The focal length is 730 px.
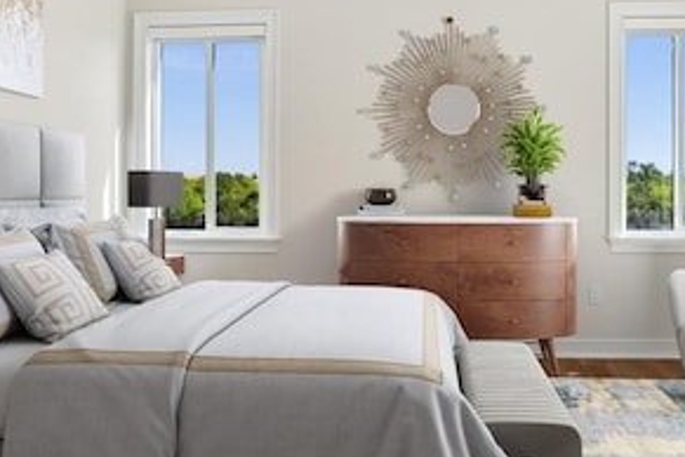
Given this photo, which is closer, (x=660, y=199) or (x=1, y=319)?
(x=1, y=319)

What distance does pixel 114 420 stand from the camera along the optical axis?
2.07m

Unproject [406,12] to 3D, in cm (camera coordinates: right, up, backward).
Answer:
(43, 142, -474)

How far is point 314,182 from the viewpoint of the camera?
192 inches

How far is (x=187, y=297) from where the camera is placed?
304cm

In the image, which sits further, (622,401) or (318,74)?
(318,74)

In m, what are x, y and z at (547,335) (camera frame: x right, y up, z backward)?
(1.18, -0.61, -4.12)

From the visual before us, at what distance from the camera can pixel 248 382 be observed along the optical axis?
2.05 metres

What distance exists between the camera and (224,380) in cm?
206

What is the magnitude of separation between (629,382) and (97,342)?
2.91 meters

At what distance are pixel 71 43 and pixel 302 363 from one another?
3.02 m

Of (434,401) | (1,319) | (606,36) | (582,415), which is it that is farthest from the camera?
(606,36)

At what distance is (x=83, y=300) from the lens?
2.66m

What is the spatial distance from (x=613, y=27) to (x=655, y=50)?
0.36m

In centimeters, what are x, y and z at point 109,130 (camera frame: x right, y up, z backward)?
(-149, 63, -480)

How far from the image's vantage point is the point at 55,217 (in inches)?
139

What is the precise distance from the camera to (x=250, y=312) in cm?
278

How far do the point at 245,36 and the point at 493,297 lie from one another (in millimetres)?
2403

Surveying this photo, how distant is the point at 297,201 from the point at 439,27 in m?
1.48

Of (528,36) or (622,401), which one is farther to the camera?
(528,36)

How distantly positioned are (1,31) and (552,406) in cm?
300

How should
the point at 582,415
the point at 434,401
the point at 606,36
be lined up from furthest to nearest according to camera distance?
the point at 606,36, the point at 582,415, the point at 434,401

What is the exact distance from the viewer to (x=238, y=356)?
2123 millimetres
